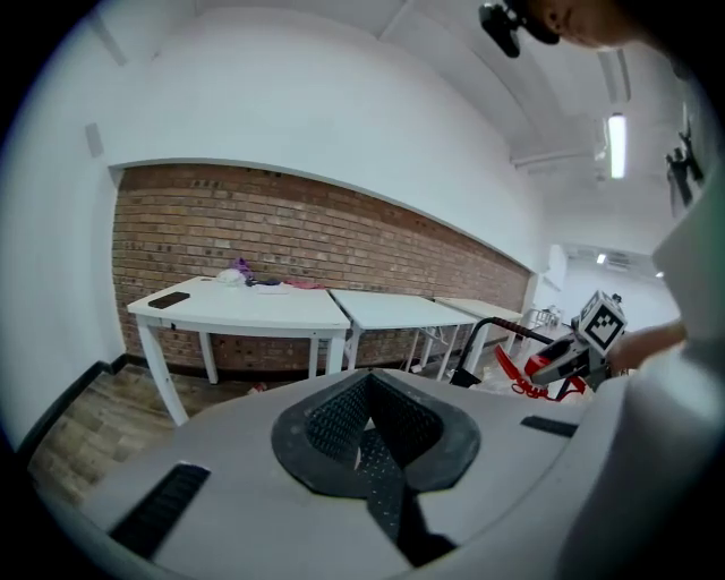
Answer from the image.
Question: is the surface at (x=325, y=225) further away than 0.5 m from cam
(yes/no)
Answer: yes

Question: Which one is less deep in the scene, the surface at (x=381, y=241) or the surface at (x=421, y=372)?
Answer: surface at (x=381, y=241)

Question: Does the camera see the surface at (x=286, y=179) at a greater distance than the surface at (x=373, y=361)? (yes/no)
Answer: no

